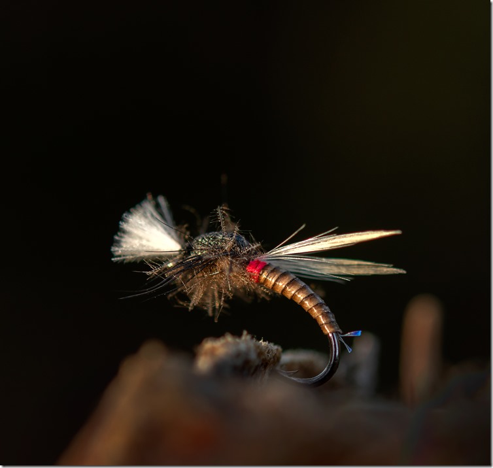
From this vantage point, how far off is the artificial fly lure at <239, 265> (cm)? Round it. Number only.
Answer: 4
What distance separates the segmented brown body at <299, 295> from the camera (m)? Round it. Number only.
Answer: 0.04
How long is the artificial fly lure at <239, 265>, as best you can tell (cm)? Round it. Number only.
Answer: 2
